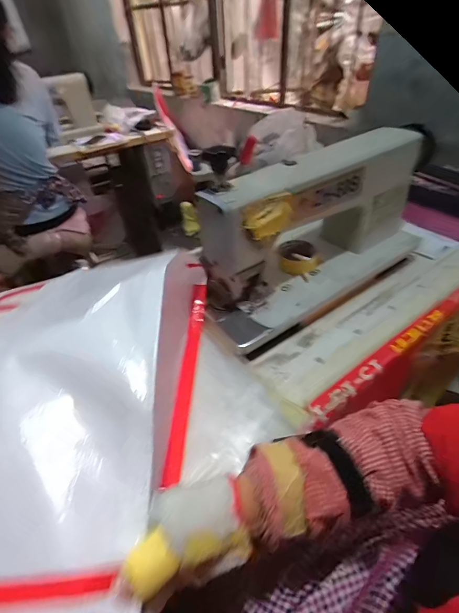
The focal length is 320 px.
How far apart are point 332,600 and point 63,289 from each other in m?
0.47

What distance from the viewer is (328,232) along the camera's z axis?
69.5 centimetres

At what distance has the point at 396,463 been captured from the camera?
0.967 feet

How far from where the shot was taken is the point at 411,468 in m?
0.29

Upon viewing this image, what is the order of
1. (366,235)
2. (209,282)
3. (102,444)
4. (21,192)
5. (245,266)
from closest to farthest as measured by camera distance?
(102,444)
(245,266)
(209,282)
(366,235)
(21,192)

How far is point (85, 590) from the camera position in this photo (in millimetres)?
220

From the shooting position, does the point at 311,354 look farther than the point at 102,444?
Yes

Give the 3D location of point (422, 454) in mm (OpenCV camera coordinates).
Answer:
(175, 134, 295)

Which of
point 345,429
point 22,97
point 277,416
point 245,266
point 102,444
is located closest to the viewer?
point 102,444

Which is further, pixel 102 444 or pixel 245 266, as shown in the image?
pixel 245 266

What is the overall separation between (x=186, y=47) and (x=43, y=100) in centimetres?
145.5

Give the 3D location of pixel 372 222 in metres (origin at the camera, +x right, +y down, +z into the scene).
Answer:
(0.283, -0.165, 0.642)

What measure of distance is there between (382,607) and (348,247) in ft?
2.04

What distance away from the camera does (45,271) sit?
1.99m

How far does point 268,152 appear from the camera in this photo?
55.02 inches

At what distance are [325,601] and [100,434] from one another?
32.6cm

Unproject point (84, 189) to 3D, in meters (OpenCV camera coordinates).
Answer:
(-0.925, -0.742, 2.068)

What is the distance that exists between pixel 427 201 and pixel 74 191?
4.526 ft

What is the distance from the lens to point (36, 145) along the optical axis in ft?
4.19

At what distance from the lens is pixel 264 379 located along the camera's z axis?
517mm

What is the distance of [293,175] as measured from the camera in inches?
31.32

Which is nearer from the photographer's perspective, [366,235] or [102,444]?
[102,444]

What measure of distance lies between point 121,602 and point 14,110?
4.876ft
